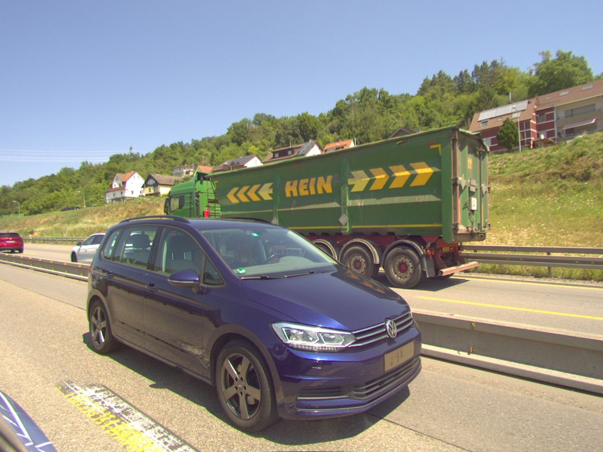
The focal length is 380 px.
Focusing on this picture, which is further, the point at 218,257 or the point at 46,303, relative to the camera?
the point at 46,303

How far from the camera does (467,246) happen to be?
8.56m

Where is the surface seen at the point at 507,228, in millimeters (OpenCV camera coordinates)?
(4719, 56, 8508)

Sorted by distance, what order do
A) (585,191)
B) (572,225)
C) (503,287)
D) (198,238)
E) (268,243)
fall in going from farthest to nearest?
(585,191), (572,225), (503,287), (198,238), (268,243)

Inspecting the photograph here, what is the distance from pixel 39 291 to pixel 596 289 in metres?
14.1

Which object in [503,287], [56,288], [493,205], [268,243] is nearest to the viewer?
[268,243]

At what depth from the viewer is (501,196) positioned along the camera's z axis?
821 centimetres

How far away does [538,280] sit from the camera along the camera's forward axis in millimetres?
9854

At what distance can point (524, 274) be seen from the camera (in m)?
10.9

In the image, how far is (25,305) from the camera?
790 cm

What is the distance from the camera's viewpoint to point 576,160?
105ft

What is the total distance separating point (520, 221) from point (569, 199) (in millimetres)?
22409

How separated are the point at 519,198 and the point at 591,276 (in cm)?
326

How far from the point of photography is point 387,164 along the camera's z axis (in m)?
9.65

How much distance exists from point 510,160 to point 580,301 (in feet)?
11.4

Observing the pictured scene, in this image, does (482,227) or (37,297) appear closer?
(482,227)

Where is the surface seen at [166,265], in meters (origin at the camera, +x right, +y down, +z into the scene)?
(-1.71, 0.48, 4.83)

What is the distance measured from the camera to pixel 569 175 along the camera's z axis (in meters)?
31.0

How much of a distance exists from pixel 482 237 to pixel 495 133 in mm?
2448

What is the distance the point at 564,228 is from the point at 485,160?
15809 mm

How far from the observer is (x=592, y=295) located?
7762 millimetres

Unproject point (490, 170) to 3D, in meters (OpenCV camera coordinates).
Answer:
(4.01, -1.15, 7.85)

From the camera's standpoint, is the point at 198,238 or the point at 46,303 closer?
the point at 198,238
